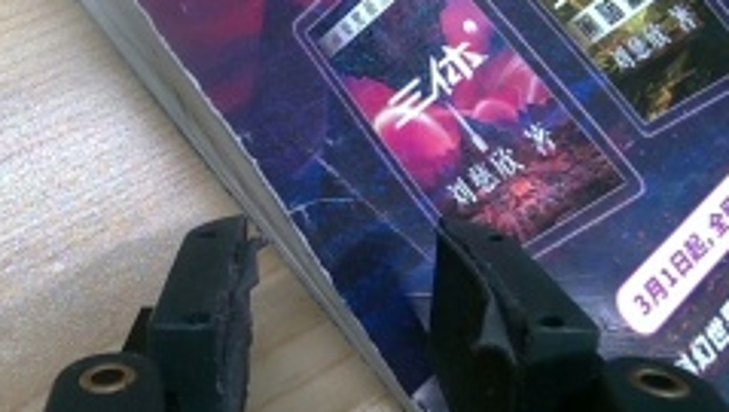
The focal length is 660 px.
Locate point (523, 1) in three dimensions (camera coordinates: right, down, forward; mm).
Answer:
(28, -37, 126)

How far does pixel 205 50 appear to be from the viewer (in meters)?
0.108

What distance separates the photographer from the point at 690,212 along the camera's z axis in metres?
0.129

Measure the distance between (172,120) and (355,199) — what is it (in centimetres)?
3.8

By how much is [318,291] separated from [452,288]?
0.030 m

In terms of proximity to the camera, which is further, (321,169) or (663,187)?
(663,187)

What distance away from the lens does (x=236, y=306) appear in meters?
0.082

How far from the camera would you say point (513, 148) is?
11.4cm

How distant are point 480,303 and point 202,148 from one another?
0.057 meters

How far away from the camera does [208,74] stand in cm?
11.3

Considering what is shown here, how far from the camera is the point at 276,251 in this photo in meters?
0.114

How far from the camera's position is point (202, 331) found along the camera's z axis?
0.067m

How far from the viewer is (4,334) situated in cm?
9.5

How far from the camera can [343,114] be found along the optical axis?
0.340 ft

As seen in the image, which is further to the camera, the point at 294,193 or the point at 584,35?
the point at 584,35

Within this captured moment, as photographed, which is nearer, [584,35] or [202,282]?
[202,282]

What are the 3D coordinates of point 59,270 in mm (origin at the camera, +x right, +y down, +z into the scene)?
(-49, 10, 100)

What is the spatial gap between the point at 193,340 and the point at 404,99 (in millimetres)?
57

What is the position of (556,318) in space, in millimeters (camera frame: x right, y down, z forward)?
(20, 12, 74)

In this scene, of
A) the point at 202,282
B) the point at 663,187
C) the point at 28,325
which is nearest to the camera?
the point at 202,282

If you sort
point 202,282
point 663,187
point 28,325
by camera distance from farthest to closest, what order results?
point 663,187 > point 28,325 > point 202,282

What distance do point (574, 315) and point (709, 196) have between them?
0.079 m

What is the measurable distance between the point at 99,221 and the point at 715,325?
0.104 metres
